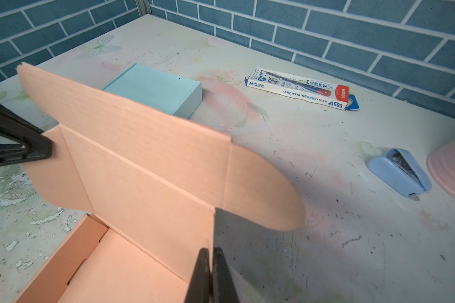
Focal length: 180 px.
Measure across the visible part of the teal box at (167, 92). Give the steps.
True size: about 16.3 cm
Edges: (116, 78), (200, 102)
Size in the image = sqrt((200 - 116)^2 + (102 - 78)^2) = 87 px
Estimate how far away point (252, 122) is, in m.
0.318
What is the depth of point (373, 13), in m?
0.315
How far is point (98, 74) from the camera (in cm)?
42.4
